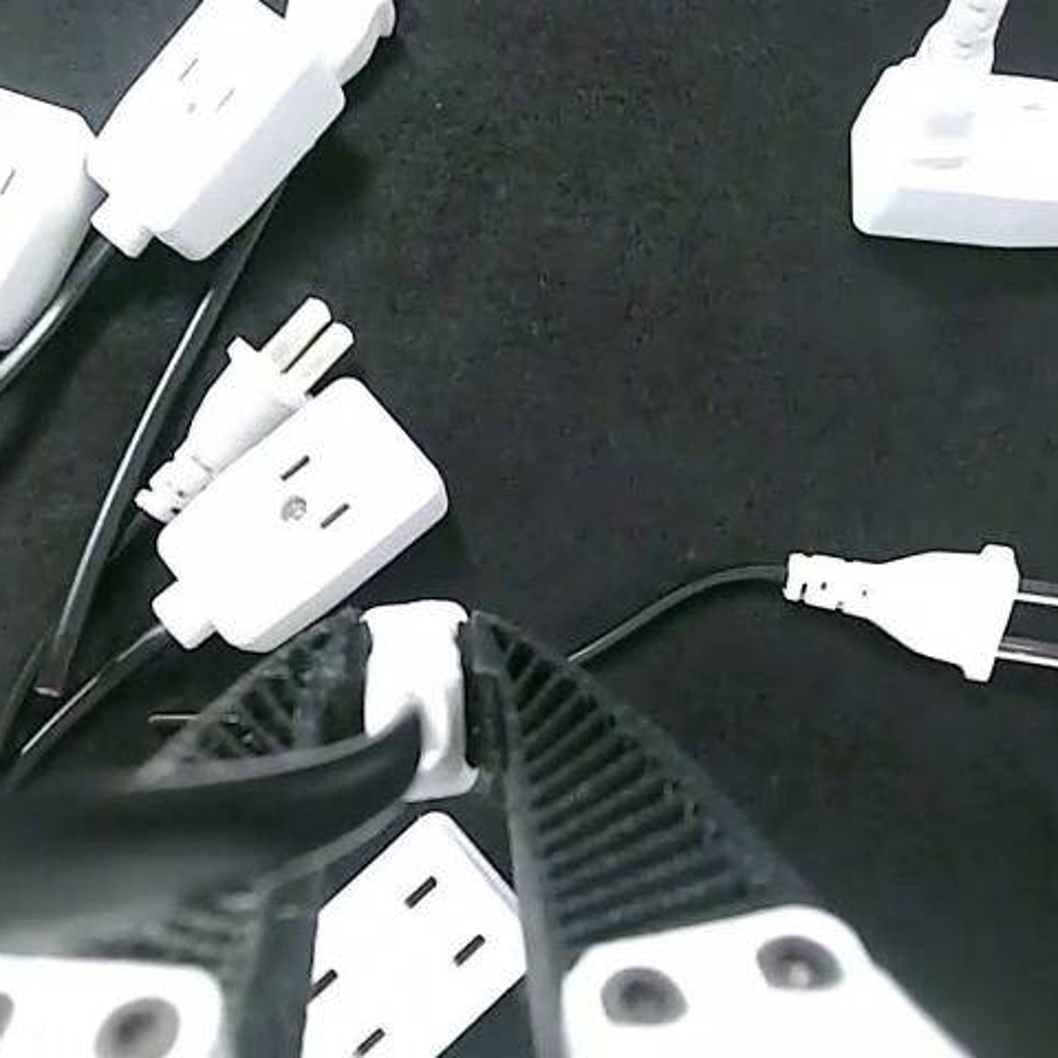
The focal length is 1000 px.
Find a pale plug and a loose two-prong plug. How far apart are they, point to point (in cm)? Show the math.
Pale plug: pixel (245, 395), depth ≈ 18.8 cm
Loose two-prong plug: pixel (942, 609), depth ≈ 18.0 cm
Difference in the image plane ≈ 13.3 cm
Depth difference = 18.8 - 18.0 = 0.8 cm
Straight-line distance = √(difference in the image plane² + depth difference²) = √(13.3² + 0.8²) = 13.3 cm
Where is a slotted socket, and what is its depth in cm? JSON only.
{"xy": [413, 955], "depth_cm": 17.2}
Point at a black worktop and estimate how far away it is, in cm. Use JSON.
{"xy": [677, 375], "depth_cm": 20.6}
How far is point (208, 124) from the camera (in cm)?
19.7
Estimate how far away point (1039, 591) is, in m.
0.192
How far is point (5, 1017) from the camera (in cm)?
7.0
